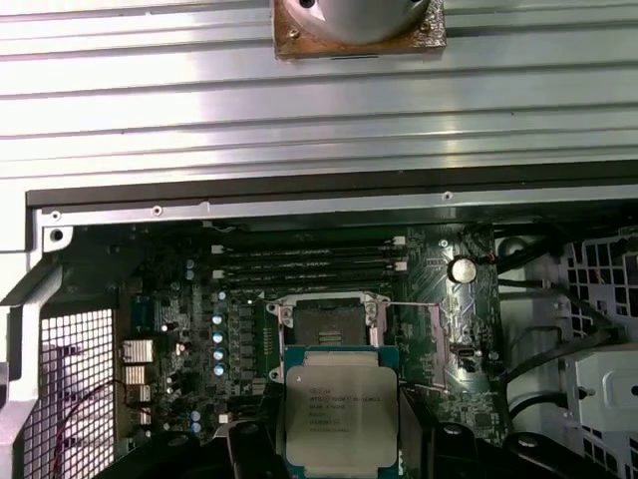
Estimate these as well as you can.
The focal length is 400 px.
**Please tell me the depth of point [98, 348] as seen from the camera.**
Approx. 27.5 cm.

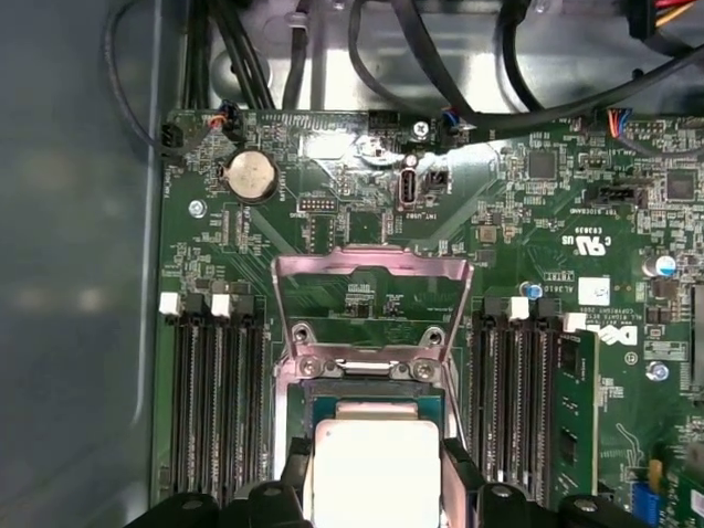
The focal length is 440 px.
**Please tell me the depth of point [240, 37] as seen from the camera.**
Approx. 20.1 cm.

